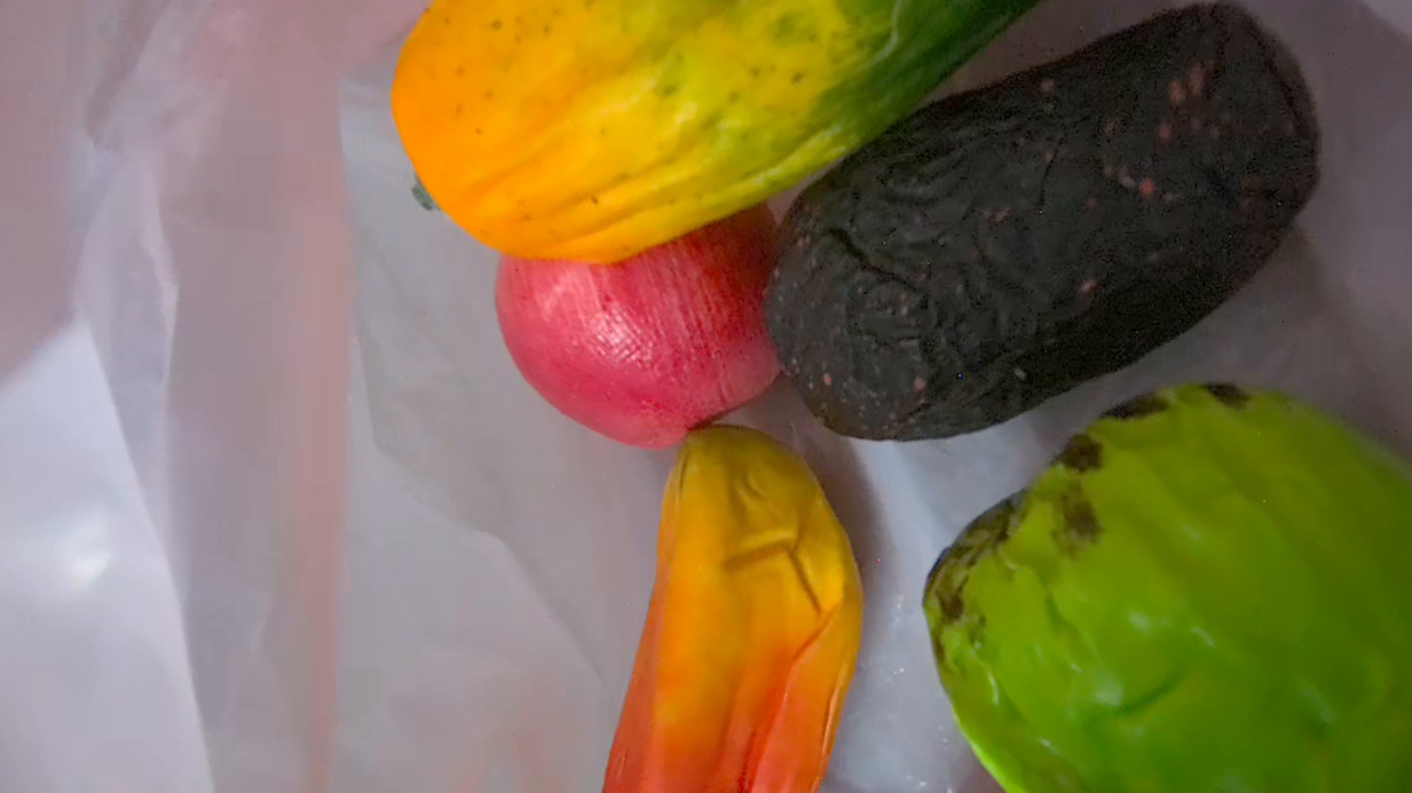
[request] Looking at this photo, what's the depth of the avocado? Answer in inches. Spell it out.
[reply] four inches
[request] Looking at this photo, what's the depth of the apple? Answer in inches. Spell it out.
[reply] six inches
[request] How wide do my fingers need to spread to hold the avocado? Answer in inches. Spell it out.
[reply] two inches
